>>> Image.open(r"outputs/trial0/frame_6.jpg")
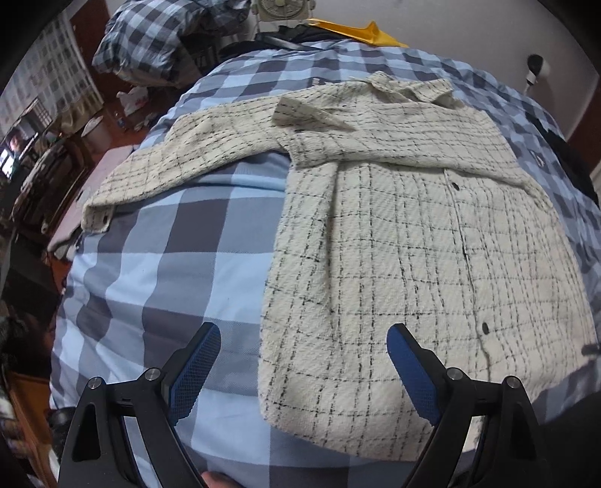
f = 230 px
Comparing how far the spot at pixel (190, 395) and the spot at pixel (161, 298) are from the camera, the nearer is the spot at pixel (190, 395).
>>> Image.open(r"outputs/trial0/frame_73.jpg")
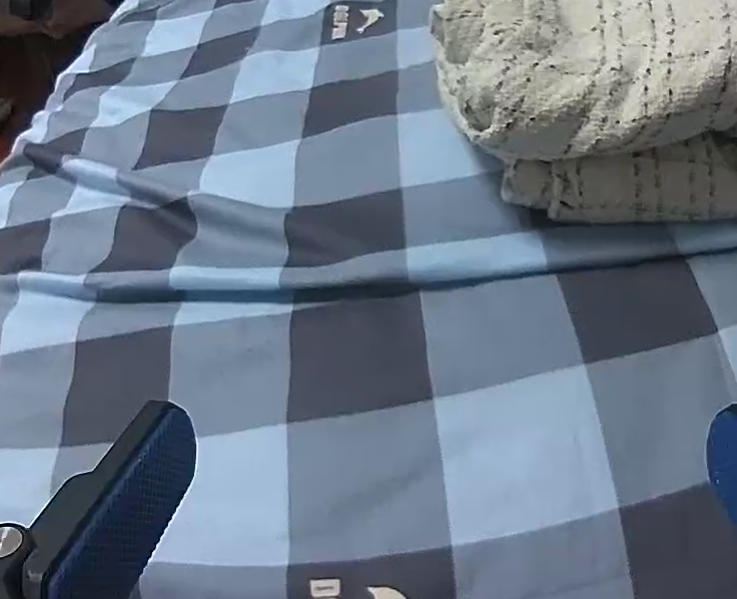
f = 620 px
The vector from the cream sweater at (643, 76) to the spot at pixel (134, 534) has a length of 30.6 cm.
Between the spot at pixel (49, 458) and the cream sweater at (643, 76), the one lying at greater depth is the spot at pixel (49, 458).
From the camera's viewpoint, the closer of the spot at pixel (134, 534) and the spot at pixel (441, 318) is the spot at pixel (134, 534).
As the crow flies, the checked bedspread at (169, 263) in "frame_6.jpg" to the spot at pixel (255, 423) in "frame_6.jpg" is 21.0 cm.
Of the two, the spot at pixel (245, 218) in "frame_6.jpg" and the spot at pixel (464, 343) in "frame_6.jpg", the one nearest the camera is the spot at pixel (464, 343) in "frame_6.jpg".
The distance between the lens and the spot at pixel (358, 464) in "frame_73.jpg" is 30.7 cm.
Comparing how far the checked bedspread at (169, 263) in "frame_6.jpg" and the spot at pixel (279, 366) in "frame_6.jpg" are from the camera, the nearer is the spot at pixel (279, 366) in "frame_6.jpg".
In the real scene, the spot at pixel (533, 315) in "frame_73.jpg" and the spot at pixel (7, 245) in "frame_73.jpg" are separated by 44.0 cm, point to point.
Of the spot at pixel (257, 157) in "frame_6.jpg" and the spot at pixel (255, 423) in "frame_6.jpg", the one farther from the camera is the spot at pixel (257, 157) in "frame_6.jpg".
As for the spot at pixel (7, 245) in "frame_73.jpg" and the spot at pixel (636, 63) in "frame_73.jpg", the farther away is the spot at pixel (7, 245) in "frame_73.jpg".
